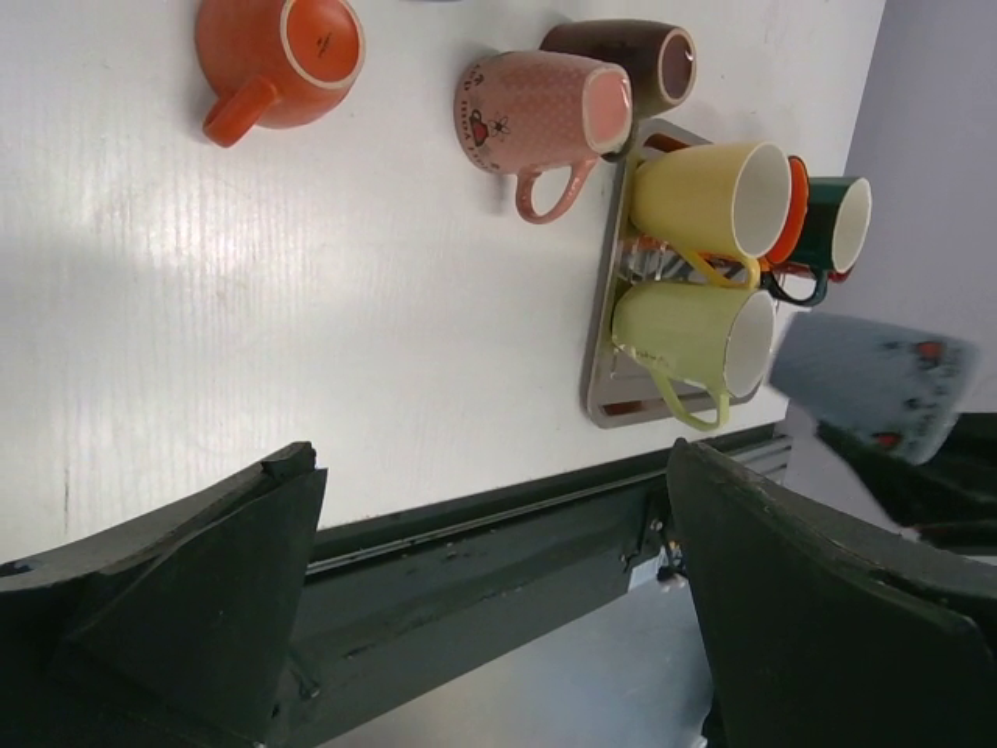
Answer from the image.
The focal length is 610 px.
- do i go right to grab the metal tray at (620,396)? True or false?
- True
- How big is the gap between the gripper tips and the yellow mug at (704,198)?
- The gap between the jaw tips and the yellow mug at (704,198) is about 35.1 centimetres.
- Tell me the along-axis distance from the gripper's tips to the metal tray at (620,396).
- Ignoring sideways offset, the metal tray at (620,396) is ahead of the fingertips along the gripper's axis by 25.9 centimetres.
